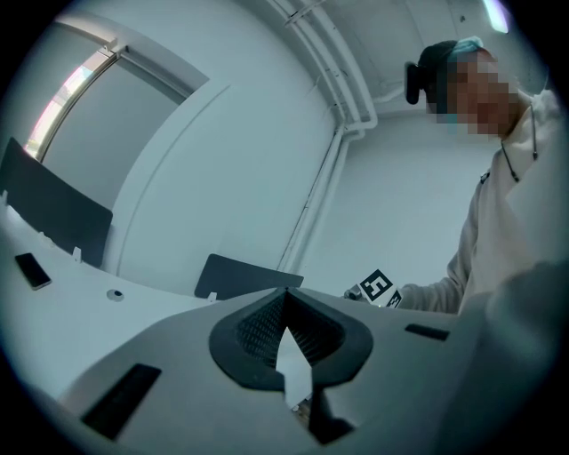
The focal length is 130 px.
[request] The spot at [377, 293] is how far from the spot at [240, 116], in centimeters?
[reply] Roughly 98.0 centimeters in a straight line.
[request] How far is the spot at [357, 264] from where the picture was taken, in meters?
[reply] Depth: 0.974 meters.
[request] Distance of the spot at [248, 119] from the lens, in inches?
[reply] It's about 27.1 inches away.
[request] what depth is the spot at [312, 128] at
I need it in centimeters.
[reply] About 111.6 centimeters from the camera.
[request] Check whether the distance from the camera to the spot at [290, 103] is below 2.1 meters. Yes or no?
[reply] yes
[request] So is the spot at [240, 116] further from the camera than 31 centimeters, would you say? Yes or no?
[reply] yes
